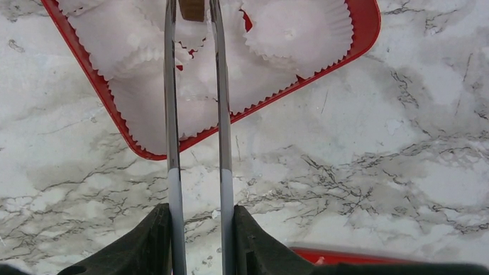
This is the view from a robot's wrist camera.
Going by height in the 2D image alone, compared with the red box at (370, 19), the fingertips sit lower.
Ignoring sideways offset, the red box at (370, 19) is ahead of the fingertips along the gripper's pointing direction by 0.123 meters.
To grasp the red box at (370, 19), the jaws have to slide right.
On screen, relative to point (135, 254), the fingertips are higher.
